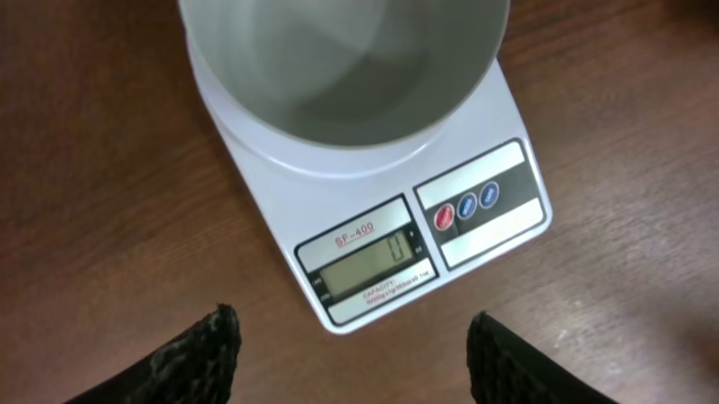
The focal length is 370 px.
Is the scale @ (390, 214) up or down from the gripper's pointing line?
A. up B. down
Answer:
B
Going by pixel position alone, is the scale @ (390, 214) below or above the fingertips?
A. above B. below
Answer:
A
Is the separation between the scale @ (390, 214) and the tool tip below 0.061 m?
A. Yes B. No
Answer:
B
